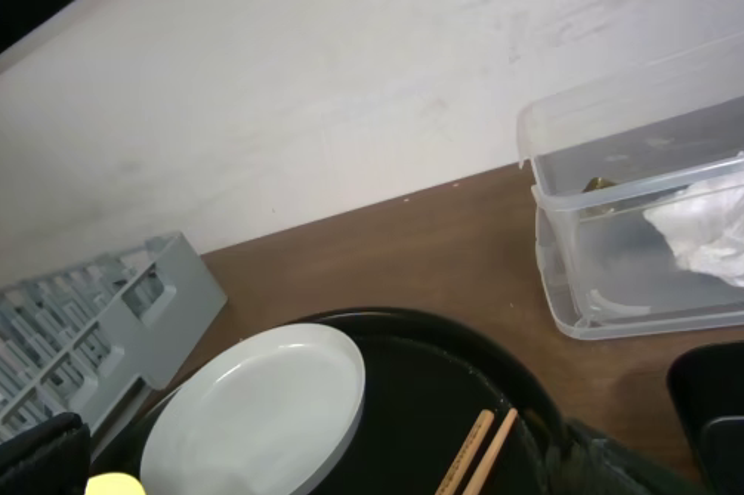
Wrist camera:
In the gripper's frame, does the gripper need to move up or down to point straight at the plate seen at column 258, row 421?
down

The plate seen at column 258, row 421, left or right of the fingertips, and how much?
left 46 mm

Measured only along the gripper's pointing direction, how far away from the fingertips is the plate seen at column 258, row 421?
220 mm

